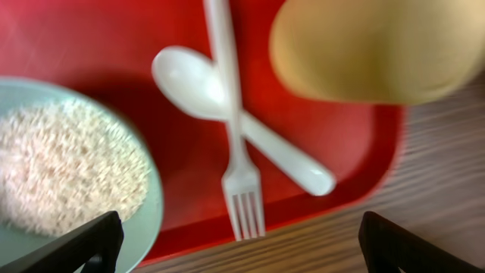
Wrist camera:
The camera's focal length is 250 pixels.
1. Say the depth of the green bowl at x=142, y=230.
5.6 in
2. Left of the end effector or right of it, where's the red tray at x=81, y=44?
left
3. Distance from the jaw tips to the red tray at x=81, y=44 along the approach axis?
3.0 in
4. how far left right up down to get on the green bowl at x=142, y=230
left by 2.3 in; down by 1.5 in
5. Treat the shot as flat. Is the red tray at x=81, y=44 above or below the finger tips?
above
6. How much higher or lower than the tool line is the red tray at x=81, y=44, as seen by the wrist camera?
up by 2.3 in
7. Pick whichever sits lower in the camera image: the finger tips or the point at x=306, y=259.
the point at x=306, y=259
